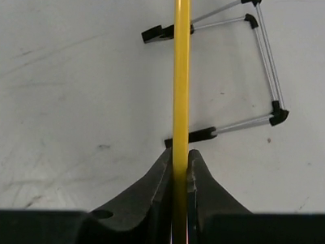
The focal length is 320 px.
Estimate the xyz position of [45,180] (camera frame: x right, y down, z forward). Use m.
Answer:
(-0.149, 0.075, 0.425)

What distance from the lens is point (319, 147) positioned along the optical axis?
463 mm

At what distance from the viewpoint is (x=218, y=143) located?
44.8 centimetres

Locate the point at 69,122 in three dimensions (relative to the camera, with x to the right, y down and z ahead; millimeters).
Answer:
(-121, 0, 431)

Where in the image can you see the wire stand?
(266, 55)

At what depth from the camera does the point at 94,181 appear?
0.430 m

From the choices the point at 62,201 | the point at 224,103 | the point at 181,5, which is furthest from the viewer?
the point at 224,103

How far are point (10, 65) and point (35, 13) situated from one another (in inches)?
2.98

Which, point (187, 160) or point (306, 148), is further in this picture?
point (306, 148)

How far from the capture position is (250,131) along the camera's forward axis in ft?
1.489

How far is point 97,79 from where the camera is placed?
438 millimetres

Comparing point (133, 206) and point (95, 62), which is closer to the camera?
point (133, 206)

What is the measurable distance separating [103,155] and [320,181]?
32.2 cm

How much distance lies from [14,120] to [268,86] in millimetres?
352

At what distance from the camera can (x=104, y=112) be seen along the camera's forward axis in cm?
43.6

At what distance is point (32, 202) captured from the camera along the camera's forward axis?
1.384ft

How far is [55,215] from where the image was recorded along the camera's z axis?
0.036 m
